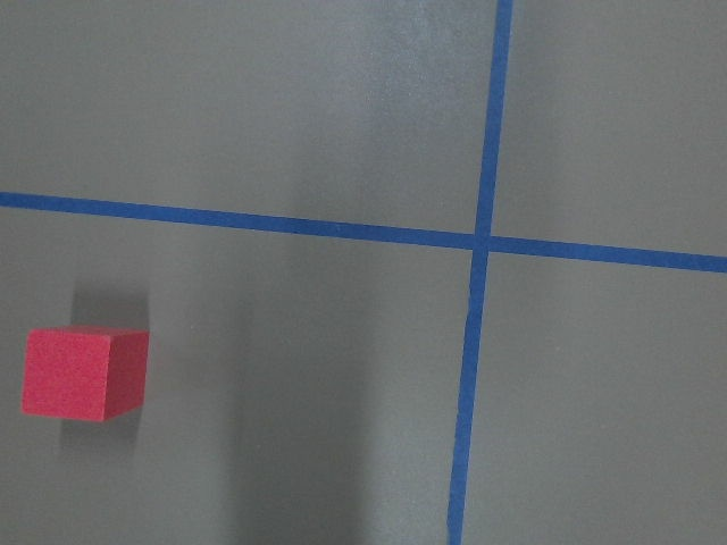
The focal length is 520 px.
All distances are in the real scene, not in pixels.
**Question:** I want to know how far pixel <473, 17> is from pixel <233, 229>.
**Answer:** About 8.4 inches.

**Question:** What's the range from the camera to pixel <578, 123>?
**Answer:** About 13.5 inches.

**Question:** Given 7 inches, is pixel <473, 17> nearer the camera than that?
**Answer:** No.

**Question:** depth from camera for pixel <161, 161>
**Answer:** About 14.0 inches.

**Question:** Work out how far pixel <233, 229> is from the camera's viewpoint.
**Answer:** About 13.9 inches.

